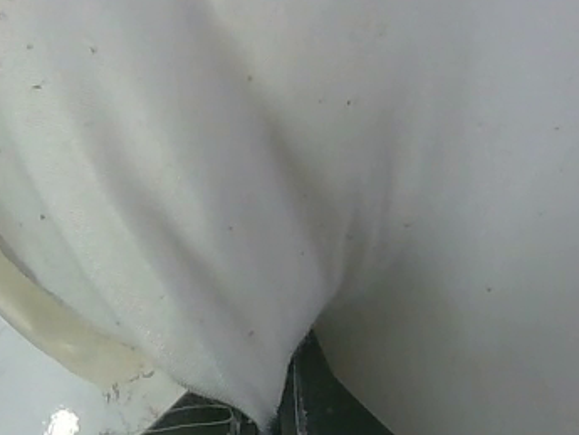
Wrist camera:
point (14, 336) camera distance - 17.0 inches
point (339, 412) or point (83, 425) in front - point (339, 412)
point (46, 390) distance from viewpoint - 16.7 inches
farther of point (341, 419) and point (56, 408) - point (56, 408)
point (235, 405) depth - 3.7 inches
